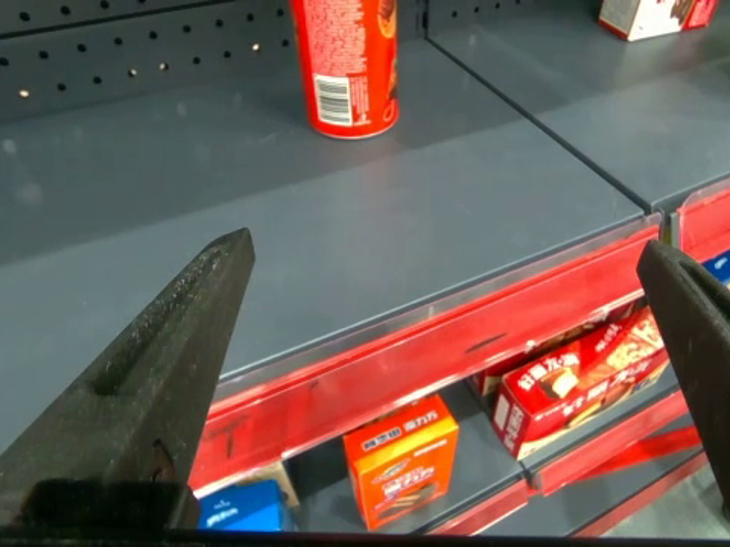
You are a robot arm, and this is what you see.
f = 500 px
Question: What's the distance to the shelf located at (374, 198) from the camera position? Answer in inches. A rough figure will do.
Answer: The depth is 12 in.

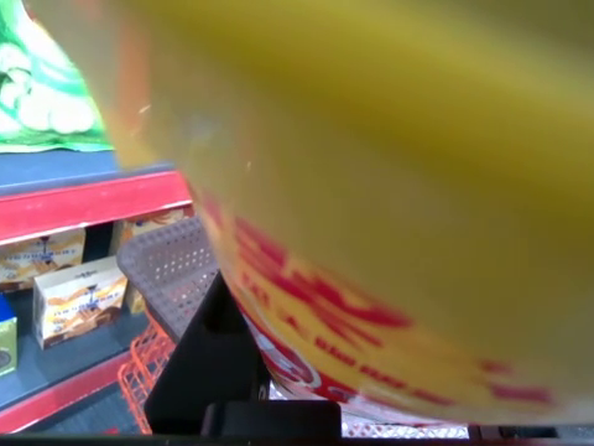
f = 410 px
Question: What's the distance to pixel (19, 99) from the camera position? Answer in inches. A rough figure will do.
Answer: The depth is 14 in.

